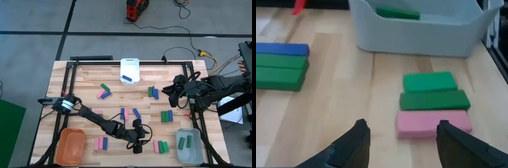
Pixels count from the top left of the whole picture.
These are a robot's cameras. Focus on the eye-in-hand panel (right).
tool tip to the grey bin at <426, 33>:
18.1 centimeters
